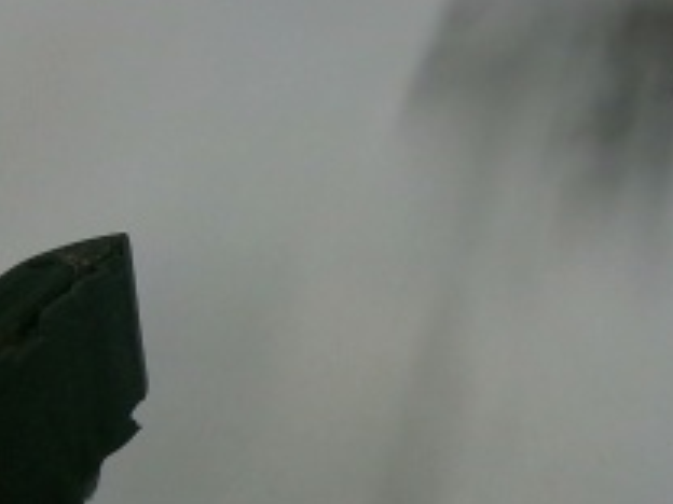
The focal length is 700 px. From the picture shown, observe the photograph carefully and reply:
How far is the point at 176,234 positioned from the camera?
0.274m

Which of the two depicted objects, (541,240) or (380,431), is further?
(541,240)

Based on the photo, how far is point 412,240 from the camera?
270 millimetres

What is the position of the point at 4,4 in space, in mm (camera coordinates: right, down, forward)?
(-152, -115, 342)

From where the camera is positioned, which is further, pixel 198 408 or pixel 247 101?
pixel 247 101

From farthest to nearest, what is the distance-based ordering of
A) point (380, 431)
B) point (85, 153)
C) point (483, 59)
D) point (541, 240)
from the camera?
point (483, 59) > point (85, 153) > point (541, 240) > point (380, 431)

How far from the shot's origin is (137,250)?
270 millimetres

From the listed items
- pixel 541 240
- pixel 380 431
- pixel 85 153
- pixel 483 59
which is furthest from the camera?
pixel 483 59

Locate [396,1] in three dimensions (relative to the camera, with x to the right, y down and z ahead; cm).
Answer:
(3.0, -12.3, 34.2)

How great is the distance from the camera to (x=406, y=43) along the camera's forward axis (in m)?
0.326

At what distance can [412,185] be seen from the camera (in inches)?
11.17

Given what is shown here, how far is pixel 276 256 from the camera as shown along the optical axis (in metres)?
0.268

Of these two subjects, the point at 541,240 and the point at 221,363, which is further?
the point at 541,240

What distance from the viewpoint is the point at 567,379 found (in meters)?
0.240

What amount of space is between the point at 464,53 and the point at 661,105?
0.310 ft

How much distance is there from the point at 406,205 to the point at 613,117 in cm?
10.7

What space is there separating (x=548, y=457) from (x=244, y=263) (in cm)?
12.8

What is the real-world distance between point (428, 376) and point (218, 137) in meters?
0.133

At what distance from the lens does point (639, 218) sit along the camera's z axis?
27.4 centimetres

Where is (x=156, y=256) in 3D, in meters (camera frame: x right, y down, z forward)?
(-0.065, 0.002, 0.269)

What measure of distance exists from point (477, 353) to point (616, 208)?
90 mm

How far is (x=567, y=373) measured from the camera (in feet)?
0.790

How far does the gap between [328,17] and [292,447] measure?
0.205 m
